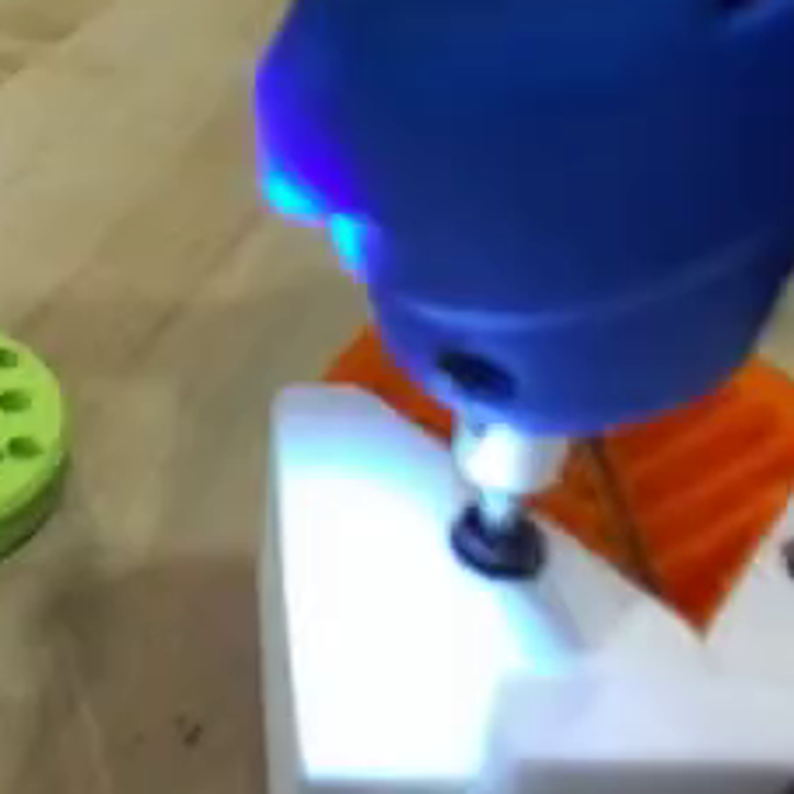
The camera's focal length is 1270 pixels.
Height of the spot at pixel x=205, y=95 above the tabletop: 0.0 centimetres.
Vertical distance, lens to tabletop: 28.4 centimetres.
